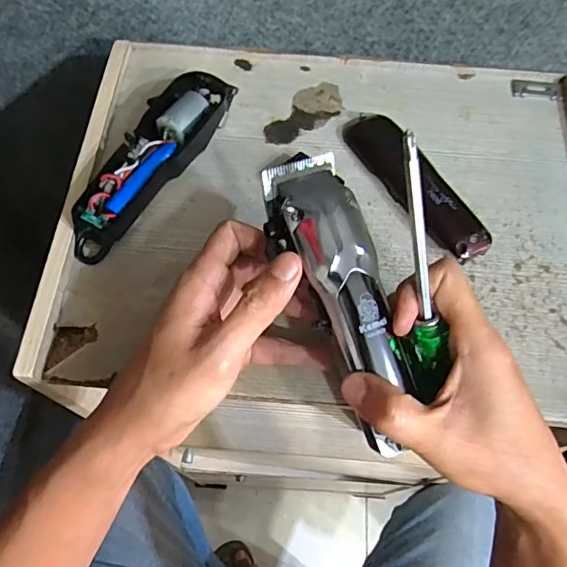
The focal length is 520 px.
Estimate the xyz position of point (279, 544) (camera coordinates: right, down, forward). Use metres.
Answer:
(-0.008, 0.561, 1.116)

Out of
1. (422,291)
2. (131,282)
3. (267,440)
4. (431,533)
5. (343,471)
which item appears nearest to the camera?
(422,291)

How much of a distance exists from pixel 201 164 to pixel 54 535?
0.878 feet

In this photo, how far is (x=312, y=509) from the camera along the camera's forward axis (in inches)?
44.90

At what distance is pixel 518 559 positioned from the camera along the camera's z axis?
295 millimetres

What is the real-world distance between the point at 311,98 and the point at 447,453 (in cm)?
30.6

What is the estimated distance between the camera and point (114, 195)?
0.368 m

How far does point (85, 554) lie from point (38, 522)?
46mm

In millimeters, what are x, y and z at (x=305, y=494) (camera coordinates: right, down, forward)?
(49, 467, 1148)

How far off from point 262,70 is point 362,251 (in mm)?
240

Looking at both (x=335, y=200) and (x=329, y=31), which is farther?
(x=329, y=31)

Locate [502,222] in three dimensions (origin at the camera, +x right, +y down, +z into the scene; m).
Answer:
(0.165, -0.046, 0.390)

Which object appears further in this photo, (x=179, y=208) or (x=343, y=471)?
(x=343, y=471)

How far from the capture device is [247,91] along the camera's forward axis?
0.441 metres

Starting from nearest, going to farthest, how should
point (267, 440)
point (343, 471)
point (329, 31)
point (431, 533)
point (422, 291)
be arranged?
point (422, 291) → point (329, 31) → point (267, 440) → point (431, 533) → point (343, 471)

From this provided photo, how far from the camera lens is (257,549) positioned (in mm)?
1083

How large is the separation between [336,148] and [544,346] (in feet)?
0.695

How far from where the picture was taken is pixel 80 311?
35.8 centimetres

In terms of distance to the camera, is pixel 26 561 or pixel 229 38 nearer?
pixel 26 561

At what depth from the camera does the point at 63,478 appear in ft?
0.913

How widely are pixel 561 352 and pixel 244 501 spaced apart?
3.084 feet

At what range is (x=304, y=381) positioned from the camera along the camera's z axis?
1.117ft

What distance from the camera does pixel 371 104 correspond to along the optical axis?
43.6cm
